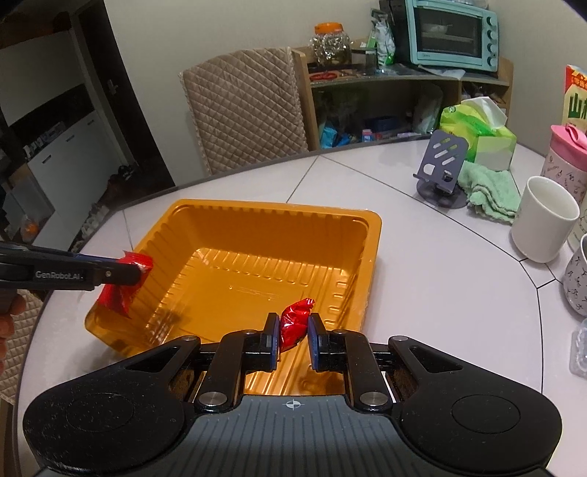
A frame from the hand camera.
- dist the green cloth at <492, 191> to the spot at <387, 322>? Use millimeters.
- roughly 245 millimetres
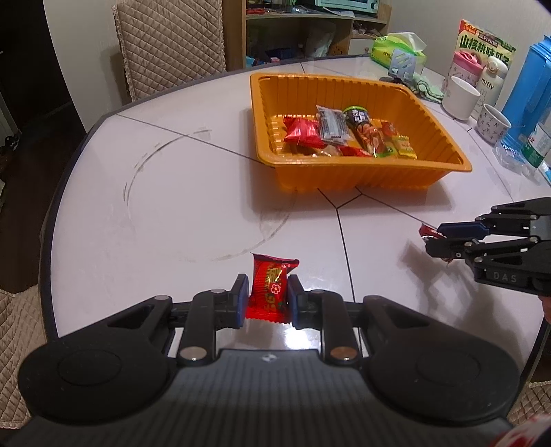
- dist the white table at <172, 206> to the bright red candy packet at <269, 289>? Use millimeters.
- roughly 184 millimetres
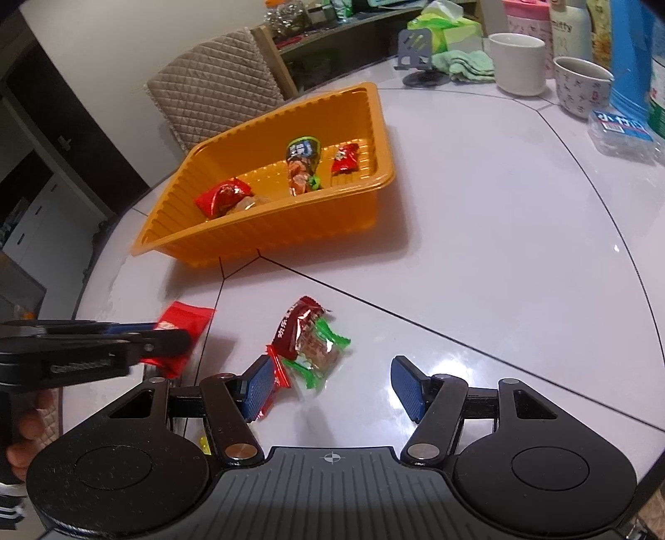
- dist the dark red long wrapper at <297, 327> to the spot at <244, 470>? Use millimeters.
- roughly 175 millimetres
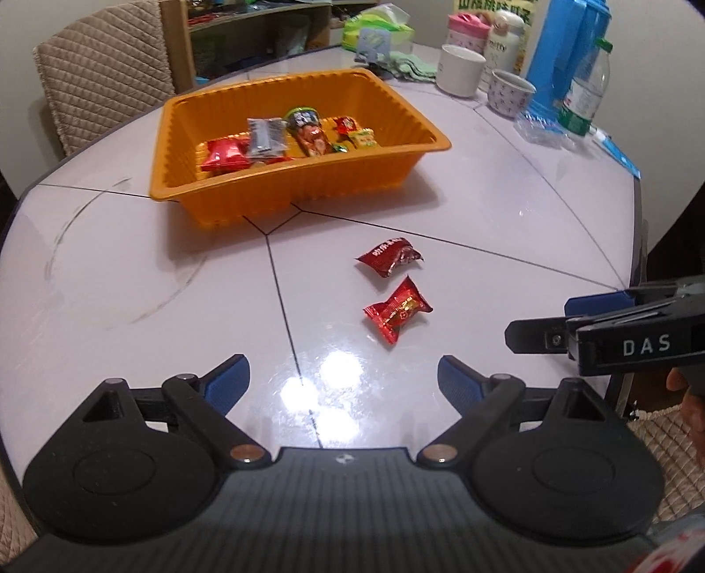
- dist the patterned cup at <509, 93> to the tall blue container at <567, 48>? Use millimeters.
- roughly 163 millimetres
